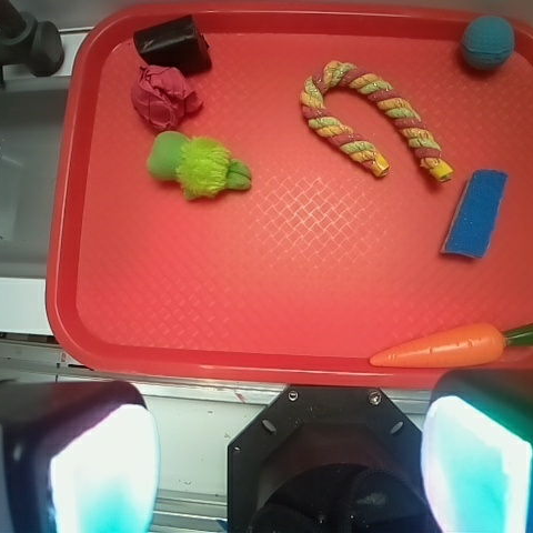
width (the red ball): 4.6 centimeters
length (the black box): 4.9 centimeters
range to the red ball: 27.1 centimeters
est. distance the red ball @ (163, 96) to the black box @ (173, 43): 4.0 centimeters
